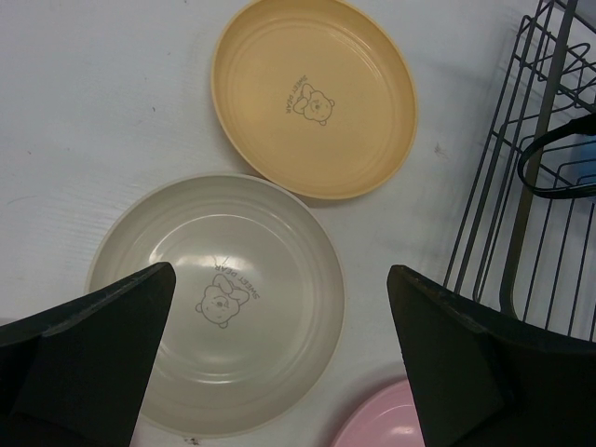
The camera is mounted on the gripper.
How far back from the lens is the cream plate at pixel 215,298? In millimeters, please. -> 294mm
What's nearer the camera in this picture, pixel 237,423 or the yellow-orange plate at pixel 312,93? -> pixel 237,423
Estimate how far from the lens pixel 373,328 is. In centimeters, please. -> 33cm
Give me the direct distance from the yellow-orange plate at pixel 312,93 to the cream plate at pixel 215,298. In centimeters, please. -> 21cm
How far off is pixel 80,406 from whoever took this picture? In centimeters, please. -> 9cm
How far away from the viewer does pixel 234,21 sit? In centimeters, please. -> 31cm
